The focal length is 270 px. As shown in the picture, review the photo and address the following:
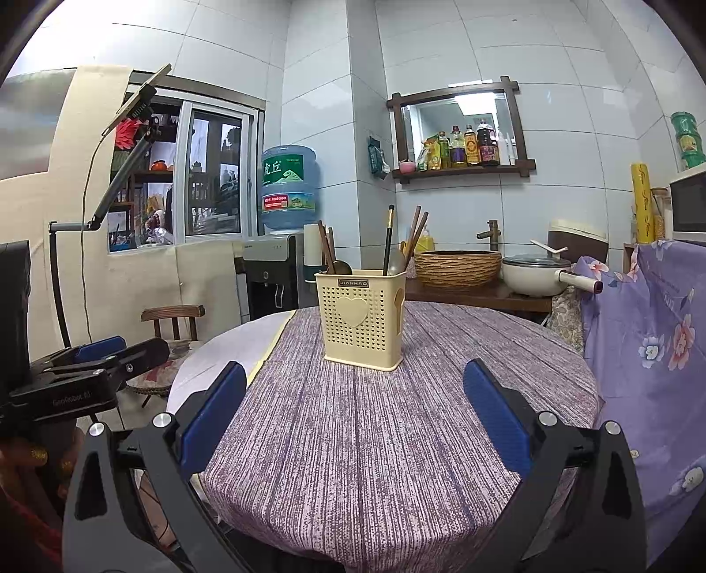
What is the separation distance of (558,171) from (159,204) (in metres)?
1.91

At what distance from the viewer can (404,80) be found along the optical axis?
1.28 meters

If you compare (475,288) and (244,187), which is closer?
(475,288)

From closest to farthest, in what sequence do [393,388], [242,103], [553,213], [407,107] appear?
[393,388] < [553,213] < [242,103] < [407,107]

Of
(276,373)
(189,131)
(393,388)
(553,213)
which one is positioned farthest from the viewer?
(553,213)

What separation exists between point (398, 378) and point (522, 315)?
2.214 feet

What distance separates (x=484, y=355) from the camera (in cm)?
43.4

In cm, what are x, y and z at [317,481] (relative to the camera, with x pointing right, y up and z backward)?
(-3.3, -17.8, -19.7)

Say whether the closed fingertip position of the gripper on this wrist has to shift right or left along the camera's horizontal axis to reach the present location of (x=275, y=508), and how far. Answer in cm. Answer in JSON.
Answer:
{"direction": "left", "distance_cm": 6.6}

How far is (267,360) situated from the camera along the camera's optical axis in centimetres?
46.2

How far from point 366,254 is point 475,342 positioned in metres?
0.80

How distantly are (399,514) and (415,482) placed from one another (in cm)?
3.9

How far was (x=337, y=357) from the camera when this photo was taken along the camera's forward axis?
1.510 feet

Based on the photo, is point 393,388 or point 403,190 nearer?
point 393,388

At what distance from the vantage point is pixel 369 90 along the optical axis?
119.4cm

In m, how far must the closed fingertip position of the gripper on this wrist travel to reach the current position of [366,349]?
0.31

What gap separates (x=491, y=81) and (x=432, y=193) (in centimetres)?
77.0

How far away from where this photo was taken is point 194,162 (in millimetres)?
1025

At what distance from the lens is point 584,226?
812 mm

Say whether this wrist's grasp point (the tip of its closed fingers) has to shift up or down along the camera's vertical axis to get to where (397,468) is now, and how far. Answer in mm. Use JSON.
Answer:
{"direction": "down", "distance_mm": 136}

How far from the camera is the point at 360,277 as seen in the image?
40.8 cm

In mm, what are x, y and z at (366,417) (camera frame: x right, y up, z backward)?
(15, -160, -298)

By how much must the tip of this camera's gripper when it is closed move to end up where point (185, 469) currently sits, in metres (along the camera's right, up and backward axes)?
(-0.051, -0.018, 0.074)

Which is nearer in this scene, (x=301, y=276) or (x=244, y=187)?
(x=301, y=276)

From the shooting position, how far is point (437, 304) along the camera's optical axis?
2.680ft

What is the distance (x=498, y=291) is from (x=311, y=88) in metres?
1.36

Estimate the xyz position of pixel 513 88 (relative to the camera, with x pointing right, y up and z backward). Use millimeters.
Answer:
(829, 1019, -943)
